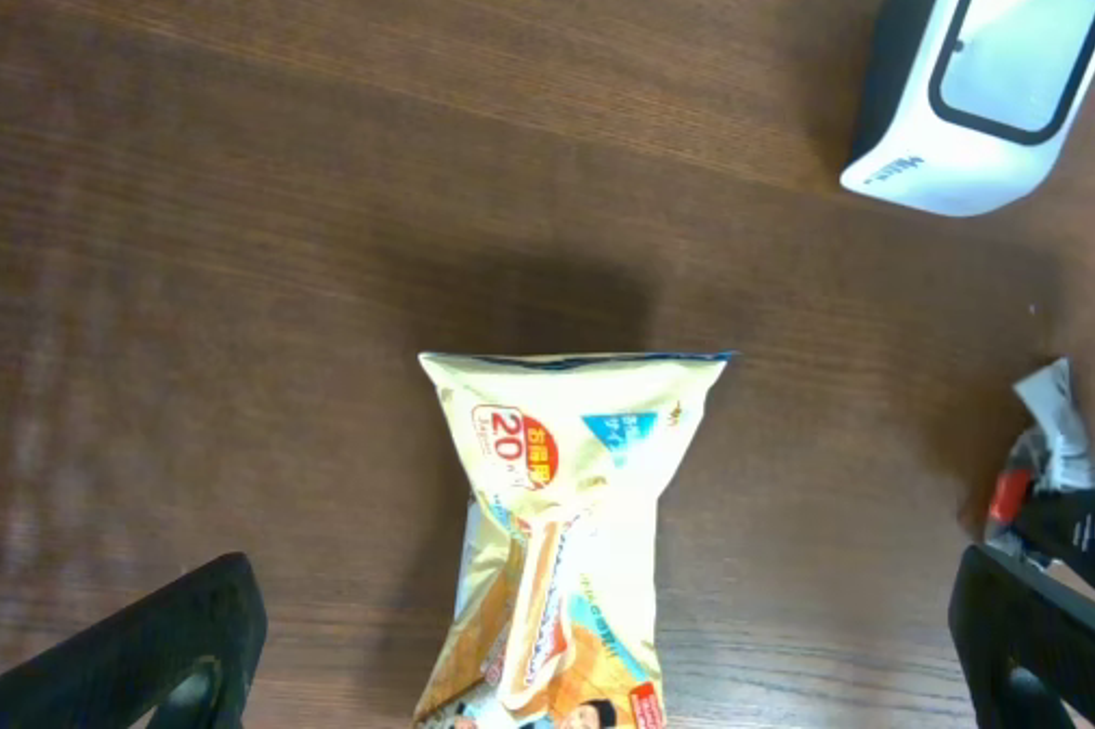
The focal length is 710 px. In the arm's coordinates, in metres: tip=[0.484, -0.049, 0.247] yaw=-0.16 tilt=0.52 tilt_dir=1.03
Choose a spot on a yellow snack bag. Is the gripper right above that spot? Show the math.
Yellow snack bag: pixel (574, 425)
Going straight down, the gripper lands at: (512, 437)
Gap right in the image ≈ 0.026 m
Gap up in the image ≈ 0.004 m
Image right, in the arm's axes = (cos(yaw), sin(yaw)) = (cos(-0.16), sin(-0.16)) = (0.987, -0.159)
Image up, in the arm's axes = (-sin(yaw), cos(yaw)) = (0.159, 0.987)
Move = gap right × image right + gap up × image up = 0.026 × (0.987, -0.159) + 0.004 × (0.159, 0.987) = (0.026, 0.000) m
Target = tip + move = (0.484, -0.049) + (0.026, 0.000) = (0.510, -0.049) m
Length of the move = √(0.026² + 0.000²) = 0.026 m
Lined up (within 0.02 m)? 0.026 ≥ 0.02, so no
